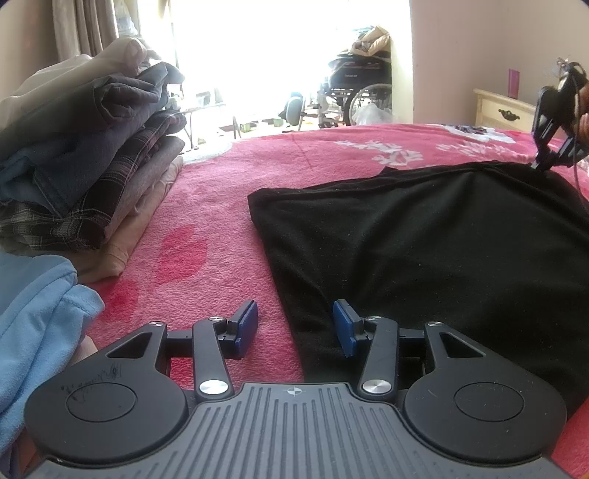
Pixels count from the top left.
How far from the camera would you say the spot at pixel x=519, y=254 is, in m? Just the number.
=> 0.159
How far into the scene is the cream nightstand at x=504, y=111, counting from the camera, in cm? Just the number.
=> 93.7
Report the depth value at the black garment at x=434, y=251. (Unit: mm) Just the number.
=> 175
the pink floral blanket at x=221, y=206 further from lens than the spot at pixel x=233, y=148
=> No.
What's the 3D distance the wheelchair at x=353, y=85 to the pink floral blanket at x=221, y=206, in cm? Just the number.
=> 174.0
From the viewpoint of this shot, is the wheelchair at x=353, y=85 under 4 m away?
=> Yes.
